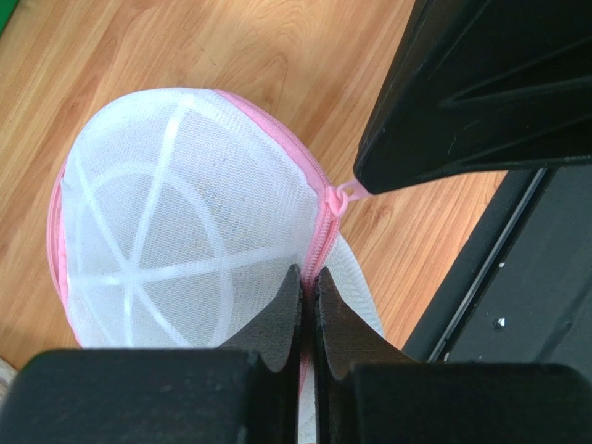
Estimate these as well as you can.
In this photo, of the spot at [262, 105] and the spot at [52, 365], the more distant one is the spot at [262, 105].
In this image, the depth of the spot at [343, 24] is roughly 10.2 inches.
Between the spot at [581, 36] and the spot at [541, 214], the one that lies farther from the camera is the spot at [541, 214].
